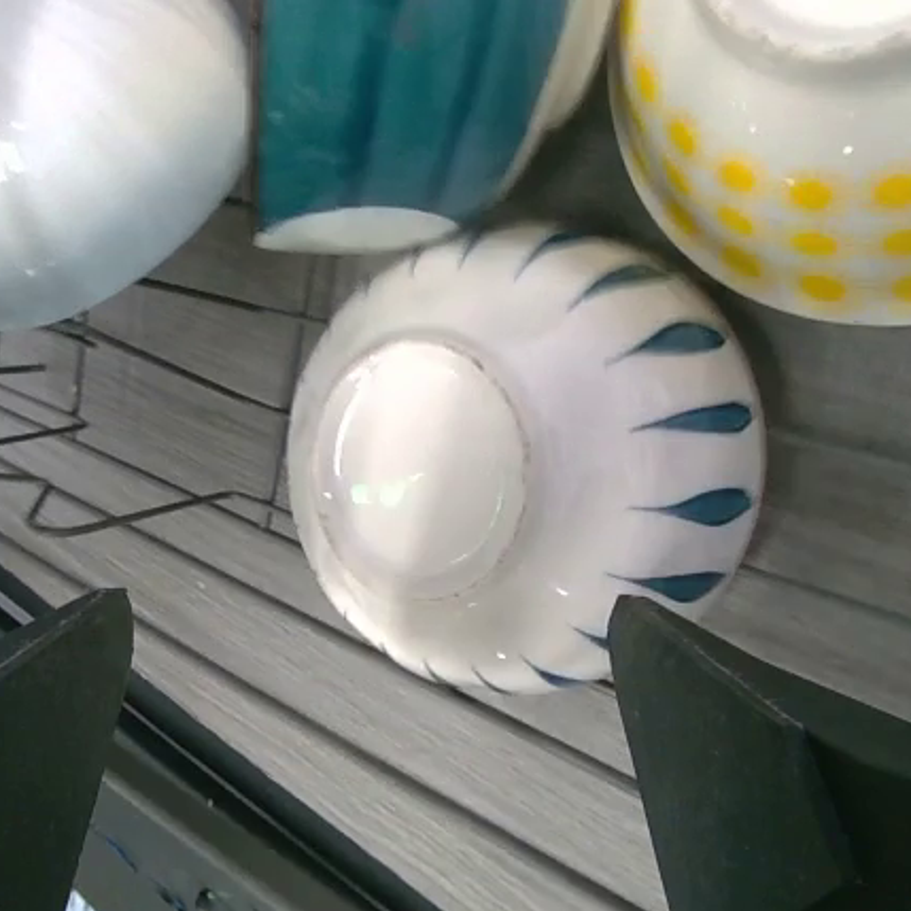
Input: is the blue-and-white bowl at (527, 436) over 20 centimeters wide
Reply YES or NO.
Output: NO.
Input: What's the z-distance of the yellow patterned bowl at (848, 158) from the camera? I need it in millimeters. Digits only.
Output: 123
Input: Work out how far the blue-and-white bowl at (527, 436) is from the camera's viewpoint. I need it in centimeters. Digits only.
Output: 15.3
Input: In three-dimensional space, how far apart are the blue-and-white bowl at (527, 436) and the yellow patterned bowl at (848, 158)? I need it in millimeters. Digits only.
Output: 65
